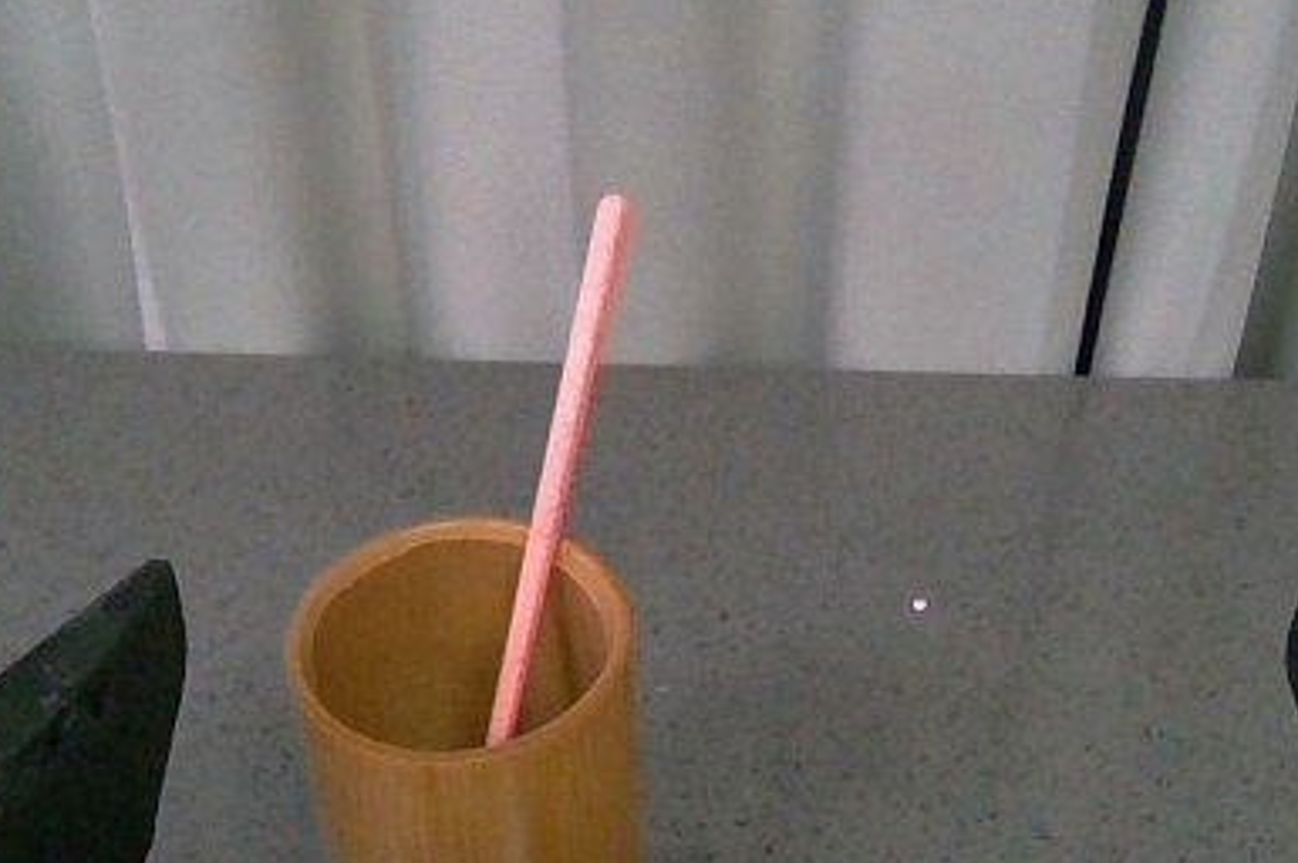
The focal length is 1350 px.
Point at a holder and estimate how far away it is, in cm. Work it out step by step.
Location: (473, 857)
Endpoints: (314, 807), (634, 801)
Span in pixels = √((634 - 314)² + (807 - 801)²) = 320 px
Real span ≈ 7.6 cm
Depth = focal length · real span / span in pixels = 1350 · 7.6 / 320 = 32.1 cm
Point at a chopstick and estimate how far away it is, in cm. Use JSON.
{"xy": [561, 453], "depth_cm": 33.2}
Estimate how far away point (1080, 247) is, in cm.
61.6
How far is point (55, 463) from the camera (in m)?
0.59
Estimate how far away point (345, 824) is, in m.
0.30
